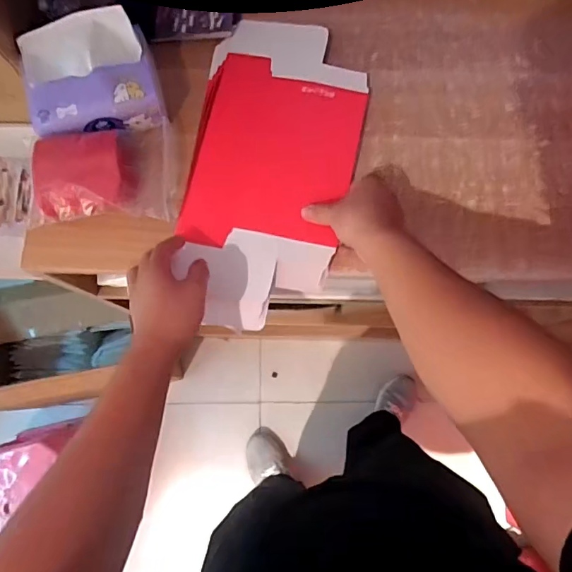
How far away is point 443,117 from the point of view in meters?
0.53

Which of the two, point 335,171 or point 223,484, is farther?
point 223,484

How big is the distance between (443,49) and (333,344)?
33.56 inches

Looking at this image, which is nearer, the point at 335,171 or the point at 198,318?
the point at 198,318

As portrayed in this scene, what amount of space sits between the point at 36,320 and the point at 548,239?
1.13 metres

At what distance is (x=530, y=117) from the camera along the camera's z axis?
21.00 inches

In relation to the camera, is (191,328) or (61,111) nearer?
(191,328)

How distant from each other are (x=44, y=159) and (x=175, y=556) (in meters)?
1.08

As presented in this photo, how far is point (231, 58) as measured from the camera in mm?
550

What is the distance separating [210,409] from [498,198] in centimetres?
99.1

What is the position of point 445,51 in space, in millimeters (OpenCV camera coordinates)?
(192, -281, 555)

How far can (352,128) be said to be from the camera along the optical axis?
1.735 ft

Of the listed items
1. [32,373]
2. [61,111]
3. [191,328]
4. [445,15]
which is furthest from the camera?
[32,373]

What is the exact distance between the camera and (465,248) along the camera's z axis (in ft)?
1.67

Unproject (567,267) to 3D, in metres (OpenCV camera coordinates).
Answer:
(0.308, -0.020, 0.506)

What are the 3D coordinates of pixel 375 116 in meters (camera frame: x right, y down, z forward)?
(0.104, -0.198, 0.538)

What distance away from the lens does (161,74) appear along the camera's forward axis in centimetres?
56.0

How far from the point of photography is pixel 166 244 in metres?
0.45

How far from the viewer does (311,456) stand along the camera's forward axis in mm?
1247

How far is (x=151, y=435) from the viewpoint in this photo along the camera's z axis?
0.36 metres

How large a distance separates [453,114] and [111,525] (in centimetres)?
52.5

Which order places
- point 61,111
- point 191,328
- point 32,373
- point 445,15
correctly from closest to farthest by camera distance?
point 191,328 < point 61,111 < point 445,15 < point 32,373

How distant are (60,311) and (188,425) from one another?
45.0 cm
